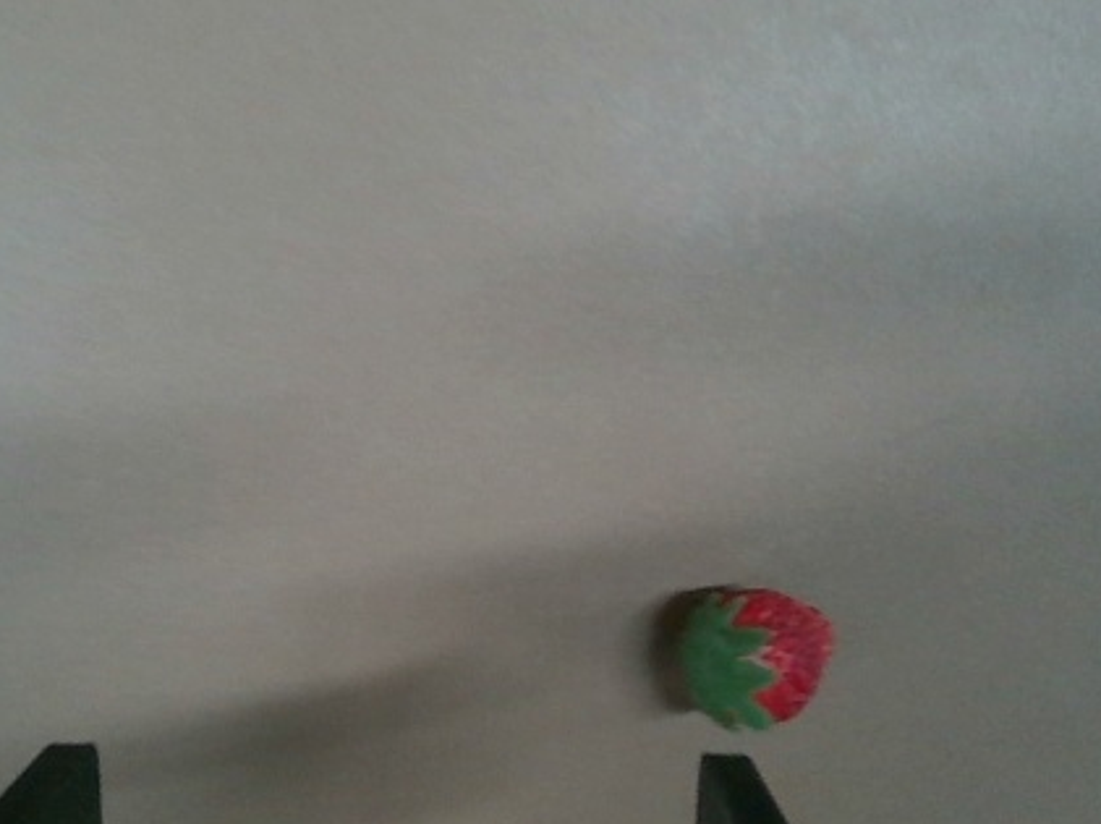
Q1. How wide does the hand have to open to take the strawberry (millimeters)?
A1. Approx. 30 mm

